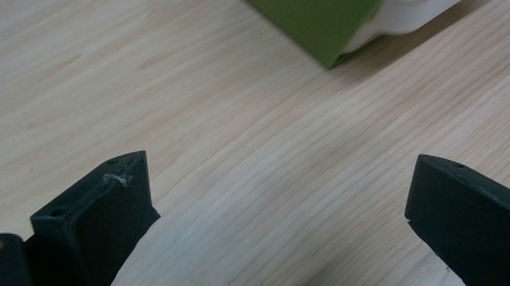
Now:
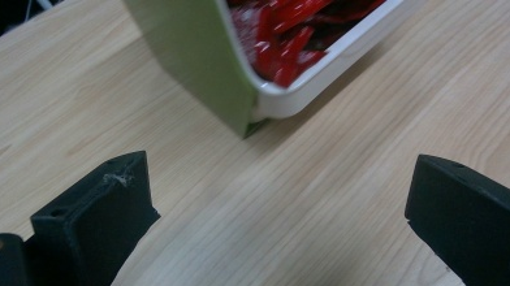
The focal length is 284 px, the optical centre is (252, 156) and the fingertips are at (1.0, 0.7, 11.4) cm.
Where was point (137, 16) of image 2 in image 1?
out of view
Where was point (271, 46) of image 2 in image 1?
out of view
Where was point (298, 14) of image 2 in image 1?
out of view
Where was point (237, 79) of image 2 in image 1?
out of view
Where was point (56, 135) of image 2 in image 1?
[128, 49]
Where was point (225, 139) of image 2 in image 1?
[308, 68]
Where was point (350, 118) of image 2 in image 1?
[445, 62]
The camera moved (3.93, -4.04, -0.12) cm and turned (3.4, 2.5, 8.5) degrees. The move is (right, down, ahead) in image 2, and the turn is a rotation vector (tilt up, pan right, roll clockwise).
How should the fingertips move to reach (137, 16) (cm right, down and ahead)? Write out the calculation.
In image 1: out of view, so can't triangulate
Depth by eye ≈ 19.8 cm
Right of the camera ≈ -8.1 cm
Down from the camera ≈ -9.9 cm
From the fingertips = (right, down, depth) − fingertips = (-8.1, -9.9, 19.8) − (1.0, 0.7, 11.4) = (-9.1, -10.6, 8.4) cm
Is that point where the fingertips would close? no
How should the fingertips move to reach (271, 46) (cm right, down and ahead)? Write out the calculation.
In image 1: out of view, so can't triangulate
Depth by eye ≈ 13.5 cm
Right of the camera = (x − centre x) × depth ÷ focal length = (271 − 252) × 13.5 ÷ 284 = 0.9 cm
Down from the camera = (y − centre y) × depth ÷ focal length = (46 − 156) × 13.5 ÷ 284 = -5.2 cm
From the fingertips = (right, down, depth) − fingertips = (0.9, -5.2, 13.5) − (1.0, 0.7, 11.4) = (-0.1, -5.9, 2.1) cm
Is that point where the fingertips would close? no
